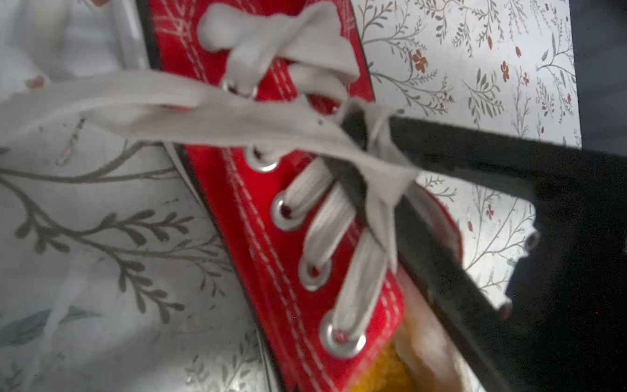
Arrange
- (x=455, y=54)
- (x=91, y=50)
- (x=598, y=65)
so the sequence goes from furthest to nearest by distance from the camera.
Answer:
(x=598, y=65) → (x=455, y=54) → (x=91, y=50)

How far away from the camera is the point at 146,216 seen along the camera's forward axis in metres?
0.109

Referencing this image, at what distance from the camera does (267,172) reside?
84mm

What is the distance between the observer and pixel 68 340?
0.094 m

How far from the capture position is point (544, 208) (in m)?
0.082

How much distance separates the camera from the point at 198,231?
0.388ft

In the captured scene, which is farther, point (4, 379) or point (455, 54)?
point (455, 54)

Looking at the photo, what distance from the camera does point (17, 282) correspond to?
0.089 metres

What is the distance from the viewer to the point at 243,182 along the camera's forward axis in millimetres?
83

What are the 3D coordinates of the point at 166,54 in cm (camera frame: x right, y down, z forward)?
(-4.2, -3.8, 9.0)

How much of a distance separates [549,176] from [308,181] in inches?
2.27

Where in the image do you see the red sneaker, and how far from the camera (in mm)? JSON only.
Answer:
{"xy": [285, 225], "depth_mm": 82}

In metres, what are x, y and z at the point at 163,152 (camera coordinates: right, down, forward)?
(-0.054, -0.014, 0.113)

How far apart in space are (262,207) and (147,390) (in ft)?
0.251

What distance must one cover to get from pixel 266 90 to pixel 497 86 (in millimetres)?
260

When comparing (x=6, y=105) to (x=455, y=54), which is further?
(x=455, y=54)

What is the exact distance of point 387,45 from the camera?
0.621ft

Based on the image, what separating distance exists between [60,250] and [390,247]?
97mm
